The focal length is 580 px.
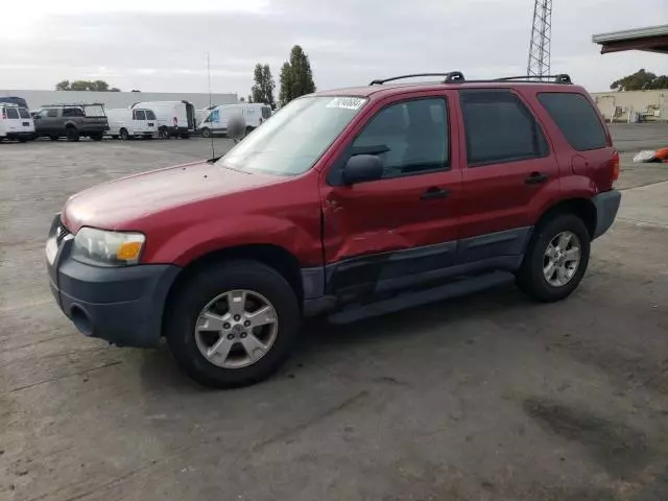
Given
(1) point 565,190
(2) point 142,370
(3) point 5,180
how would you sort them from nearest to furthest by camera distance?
(2) point 142,370 < (1) point 565,190 < (3) point 5,180

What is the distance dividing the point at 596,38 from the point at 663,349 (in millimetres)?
20843

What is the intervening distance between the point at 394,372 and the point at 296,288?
822mm

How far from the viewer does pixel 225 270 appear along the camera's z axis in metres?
3.38

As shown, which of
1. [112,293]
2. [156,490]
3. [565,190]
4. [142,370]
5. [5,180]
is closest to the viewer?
[156,490]

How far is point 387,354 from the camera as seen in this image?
157 inches

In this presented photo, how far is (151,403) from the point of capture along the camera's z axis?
132 inches

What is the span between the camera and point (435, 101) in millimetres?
4191

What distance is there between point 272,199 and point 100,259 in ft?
3.38

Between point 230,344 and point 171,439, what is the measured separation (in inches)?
26.2

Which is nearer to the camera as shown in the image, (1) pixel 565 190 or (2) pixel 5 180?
(1) pixel 565 190

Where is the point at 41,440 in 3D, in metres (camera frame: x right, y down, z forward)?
(-1.50, 0.98, 2.98)

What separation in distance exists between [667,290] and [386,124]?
3284mm

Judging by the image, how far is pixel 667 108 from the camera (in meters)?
53.8

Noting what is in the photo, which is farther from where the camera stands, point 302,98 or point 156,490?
point 302,98

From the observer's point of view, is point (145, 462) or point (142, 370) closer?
point (145, 462)

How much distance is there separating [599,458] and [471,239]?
187 cm

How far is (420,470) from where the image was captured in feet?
8.98

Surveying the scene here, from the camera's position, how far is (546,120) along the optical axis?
4.69 metres

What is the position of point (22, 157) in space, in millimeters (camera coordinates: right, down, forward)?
(-11759, -3526, 21891)

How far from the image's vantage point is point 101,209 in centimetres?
350

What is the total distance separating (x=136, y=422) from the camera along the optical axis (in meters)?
3.16

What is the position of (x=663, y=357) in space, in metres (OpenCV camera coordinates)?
(2.25, 0.73, 3.96)
